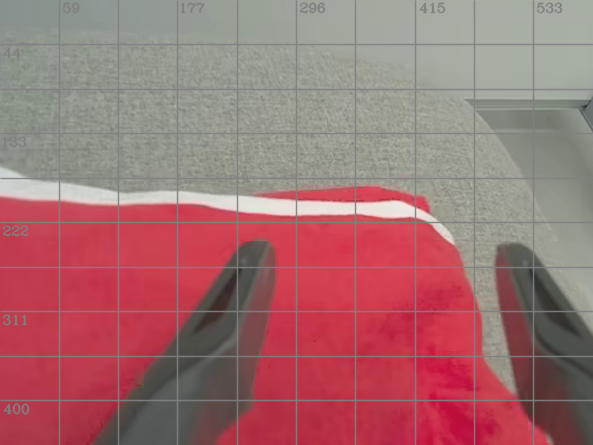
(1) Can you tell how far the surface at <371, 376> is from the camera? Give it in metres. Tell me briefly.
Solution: About 0.134 m from the camera.
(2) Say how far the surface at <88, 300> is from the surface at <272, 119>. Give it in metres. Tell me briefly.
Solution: roughly 0.129 m
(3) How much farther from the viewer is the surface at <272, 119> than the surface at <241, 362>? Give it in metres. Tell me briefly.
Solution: Roughly 0.148 m farther from the camera.
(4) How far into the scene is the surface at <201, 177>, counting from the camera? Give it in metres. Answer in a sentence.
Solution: The camera is 0.204 m from the surface at <201, 177>.
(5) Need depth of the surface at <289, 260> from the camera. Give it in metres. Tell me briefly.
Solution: Looks like 0.145 m.
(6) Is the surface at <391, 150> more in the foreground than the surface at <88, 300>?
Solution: nope
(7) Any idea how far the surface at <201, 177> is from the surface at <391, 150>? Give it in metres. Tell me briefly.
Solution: 0.084 m or so.
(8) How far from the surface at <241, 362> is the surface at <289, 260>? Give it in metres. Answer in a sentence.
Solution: It comes to 0.059 m.
